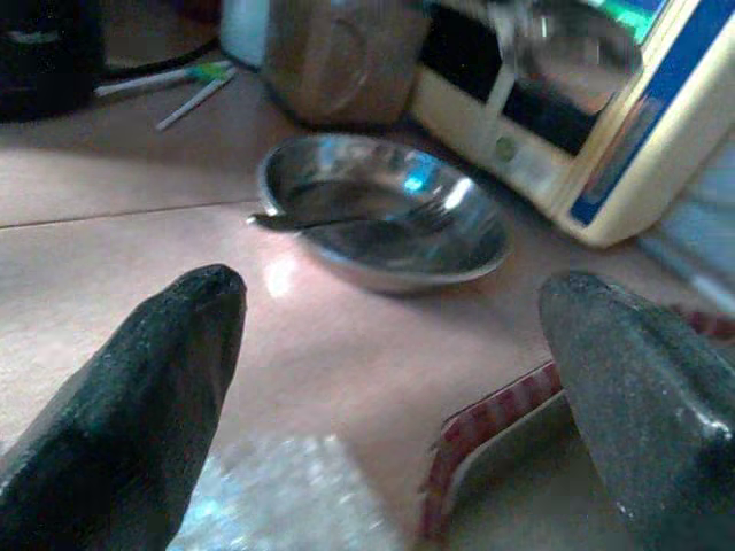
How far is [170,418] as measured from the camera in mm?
64

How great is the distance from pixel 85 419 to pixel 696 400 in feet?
0.25

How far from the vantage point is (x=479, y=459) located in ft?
0.72

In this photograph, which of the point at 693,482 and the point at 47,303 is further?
the point at 47,303

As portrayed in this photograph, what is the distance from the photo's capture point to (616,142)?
11.38 inches

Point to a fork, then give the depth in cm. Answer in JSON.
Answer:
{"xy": [343, 218], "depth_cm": 29.4}

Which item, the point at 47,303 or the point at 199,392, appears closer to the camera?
the point at 199,392

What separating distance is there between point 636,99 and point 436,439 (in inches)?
9.16

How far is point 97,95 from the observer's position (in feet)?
1.13

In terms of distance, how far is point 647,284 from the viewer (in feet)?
1.10

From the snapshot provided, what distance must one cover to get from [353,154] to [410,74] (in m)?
0.12

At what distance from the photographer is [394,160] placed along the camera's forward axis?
0.33 metres

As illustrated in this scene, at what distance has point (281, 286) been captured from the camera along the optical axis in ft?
0.80

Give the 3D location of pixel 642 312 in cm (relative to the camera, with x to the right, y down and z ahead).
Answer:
(4.5, 0.7, 7.3)

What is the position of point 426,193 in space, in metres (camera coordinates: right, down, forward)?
(0.045, -0.055, 0.330)

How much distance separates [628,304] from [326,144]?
0.876ft

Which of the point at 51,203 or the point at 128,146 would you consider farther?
the point at 128,146

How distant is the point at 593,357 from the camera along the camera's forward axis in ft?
0.26
